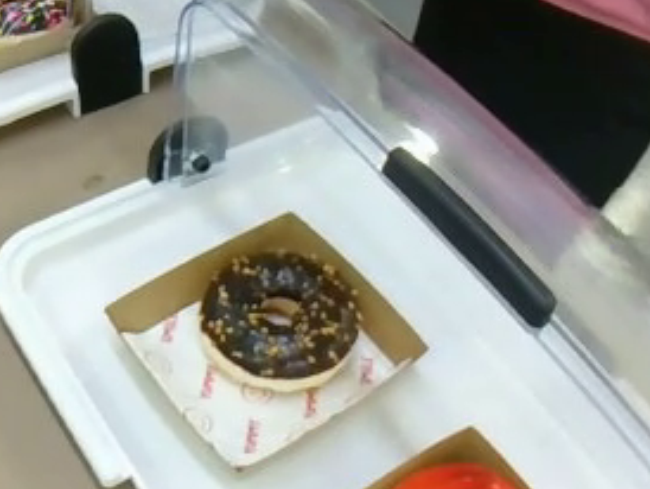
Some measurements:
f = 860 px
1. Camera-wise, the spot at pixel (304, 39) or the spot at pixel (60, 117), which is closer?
spot at pixel (304, 39)
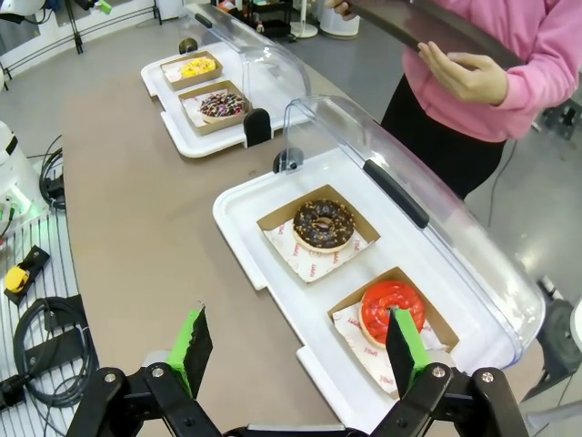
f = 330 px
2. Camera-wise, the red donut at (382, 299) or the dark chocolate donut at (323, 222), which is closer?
red donut
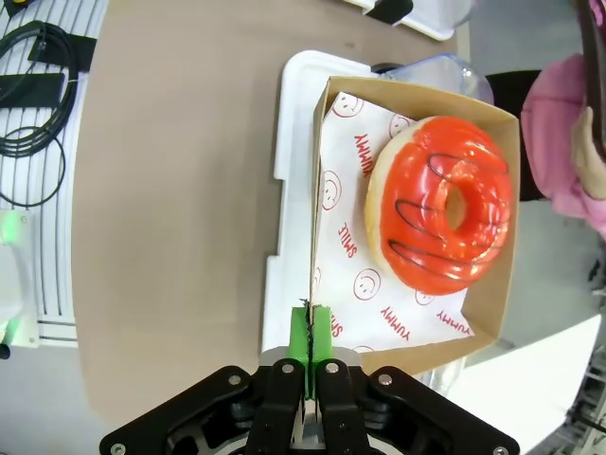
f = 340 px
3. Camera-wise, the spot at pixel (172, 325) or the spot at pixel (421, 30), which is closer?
spot at pixel (172, 325)
